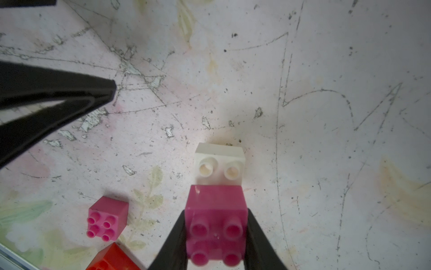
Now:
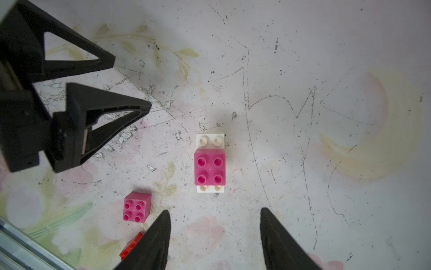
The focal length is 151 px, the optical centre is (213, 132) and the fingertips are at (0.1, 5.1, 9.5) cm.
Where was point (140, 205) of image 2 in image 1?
[110, 221]
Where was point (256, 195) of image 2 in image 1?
[269, 224]
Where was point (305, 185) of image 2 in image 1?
[340, 221]
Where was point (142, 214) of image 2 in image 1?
[113, 231]
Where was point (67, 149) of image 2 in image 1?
out of view
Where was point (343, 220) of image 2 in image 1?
[376, 268]
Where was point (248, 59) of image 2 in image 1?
[300, 18]
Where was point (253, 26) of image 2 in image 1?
out of view
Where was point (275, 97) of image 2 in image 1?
[329, 92]
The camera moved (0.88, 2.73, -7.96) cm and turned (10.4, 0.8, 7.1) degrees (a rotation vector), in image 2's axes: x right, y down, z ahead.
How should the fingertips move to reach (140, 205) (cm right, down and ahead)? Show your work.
Match in image 1: (110, 221)
Lens distortion: small
With the camera's turn undone = (110, 221) rotated by (-10.4, -0.8, -7.1) degrees = (107, 279)
Parallax in y = 279 - 205 = 74 px
Pixels from centre = 279 - 132 = 147 px
Depth = (focal length × move down - pixels from centre × move ahead) / parallax = (151 × 2.73 - 147 × (-7.96)) / 74 = (412.23 - (-1170.12)) / 74 = 1582.35 / 74 = 21.4 cm
Right of the camera ≈ -10.3 cm
Down from the camera ≈ 9.6 cm
From the fingertips = (right, down, depth) - fingertips = (-10.3, 9.6, 21.4) - (0.1, 5.1, 9.5) = (-10.4, 4.5, 11.9) cm
Between the fingers? no
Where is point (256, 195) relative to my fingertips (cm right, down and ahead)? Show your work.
Match in image 1: (269, 224)
Lens distortion: small
With the camera's turn undone = (269, 224) rotated by (-10.4, -0.8, -7.1) degrees = (288, 257)
Parallax in y = 257 - 195 = 62 px
Pixels from centre = 257 - 132 = 125 px
Depth = (focal length × move down - pixels from centre × move ahead) / parallax = (151 × 2.73 - 125 × (-7.96)) / 62 = (412.23 - (-995)) / 62 = 1407.23 / 62 = 22.7 cm
Right of the camera ≈ 6.5 cm
Down from the camera ≈ 8.9 cm
From the fingertips = (right, down, depth) - fingertips = (6.5, 8.9, 22.7) - (0.1, 5.1, 9.5) = (6.4, 3.8, 13.2) cm
Between the fingers? no
